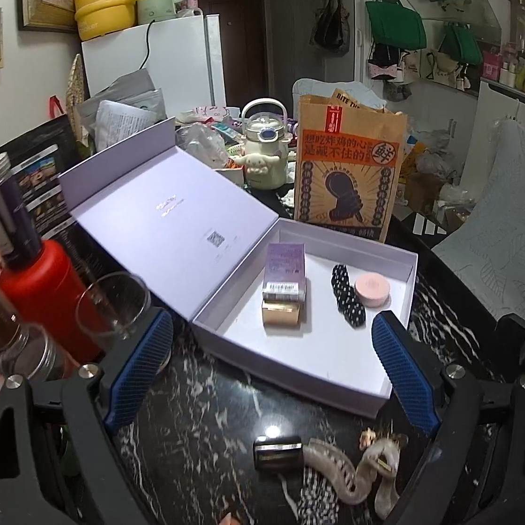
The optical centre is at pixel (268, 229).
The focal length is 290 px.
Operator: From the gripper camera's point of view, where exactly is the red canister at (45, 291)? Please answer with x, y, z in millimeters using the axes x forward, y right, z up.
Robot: [232, -237, -62]
